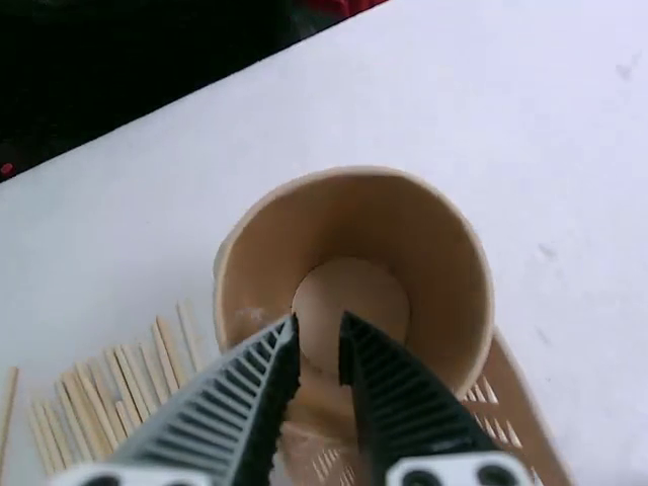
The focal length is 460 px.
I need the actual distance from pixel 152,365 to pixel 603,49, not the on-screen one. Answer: approx 0.382 meters
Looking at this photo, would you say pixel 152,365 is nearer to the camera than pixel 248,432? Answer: no
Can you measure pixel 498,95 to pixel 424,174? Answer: Around 0.081 meters, point to point.
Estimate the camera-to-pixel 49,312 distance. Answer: Looks like 0.317 meters.
